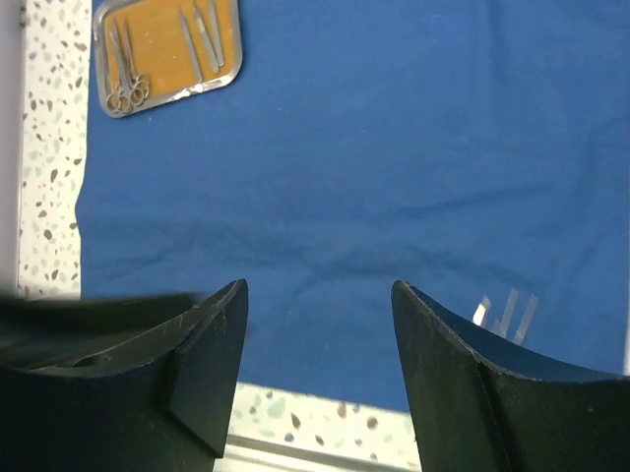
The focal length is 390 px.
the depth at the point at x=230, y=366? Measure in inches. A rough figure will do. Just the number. 5
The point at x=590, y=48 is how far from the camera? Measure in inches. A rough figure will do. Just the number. 16
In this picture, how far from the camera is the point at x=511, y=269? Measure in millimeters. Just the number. 413
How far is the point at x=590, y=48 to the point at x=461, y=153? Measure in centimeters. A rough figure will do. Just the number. 16
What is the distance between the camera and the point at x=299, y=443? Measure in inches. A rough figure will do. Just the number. 20
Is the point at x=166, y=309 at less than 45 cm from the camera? yes
